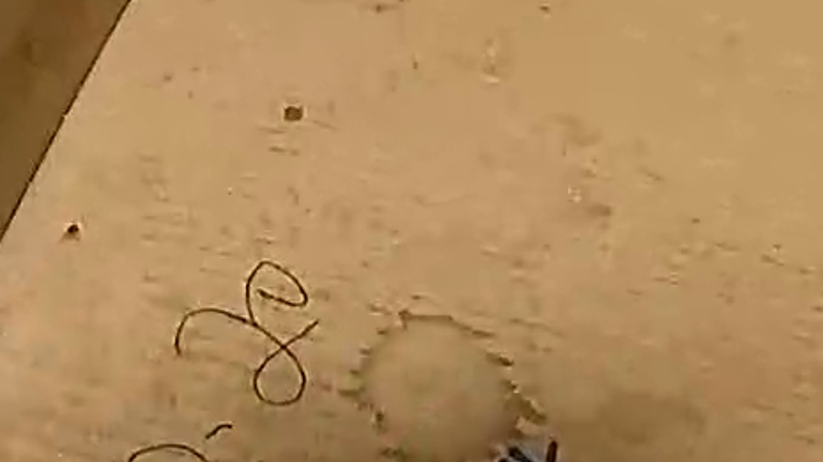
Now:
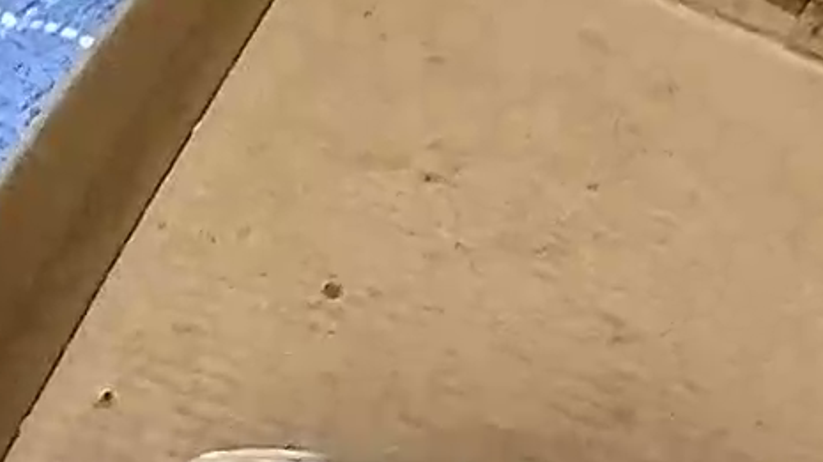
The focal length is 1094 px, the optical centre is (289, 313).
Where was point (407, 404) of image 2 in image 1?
[378, 213]
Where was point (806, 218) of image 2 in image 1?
[759, 35]
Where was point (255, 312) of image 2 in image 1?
[215, 138]
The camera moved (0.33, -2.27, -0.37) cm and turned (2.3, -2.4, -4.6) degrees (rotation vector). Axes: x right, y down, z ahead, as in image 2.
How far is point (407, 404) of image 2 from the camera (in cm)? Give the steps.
Match in image 1: (378, 213)
Lens distortion: small
Corrected for the turn = (378, 213) rotated by (-2.3, 2.4, 4.6) degrees = (430, 266)
Parallax in y = 266 - 404 = -138 px
Pixels from centre = 266 - 313 = -47 px
Depth = (focal length * move down - pixels from centre * move ahead) / parallax = (1094 * (-2.27) - (-47) * (-0.37)) / (-138) = (-2483.38 - 17.39) / (-138) = -2500.77 / (-138) = 18.1 cm
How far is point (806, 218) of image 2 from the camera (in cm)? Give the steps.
Match in image 1: (759, 35)
Lens distortion: too large to triangulate
Depth ~ 22.0 cm
